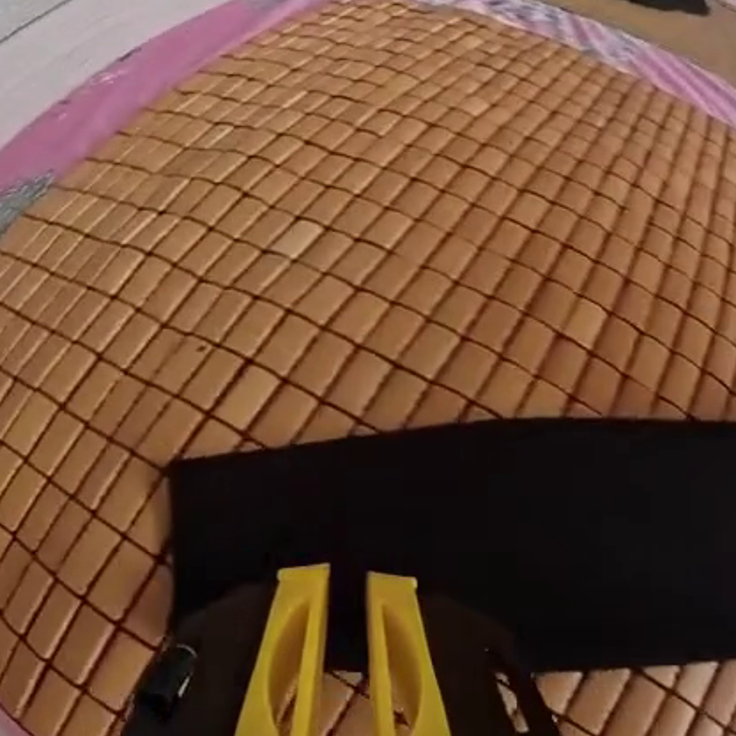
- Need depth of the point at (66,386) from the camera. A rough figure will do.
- 31 centimetres
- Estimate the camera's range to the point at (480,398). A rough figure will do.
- 30 centimetres
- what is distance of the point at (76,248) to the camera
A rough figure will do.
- 39 centimetres
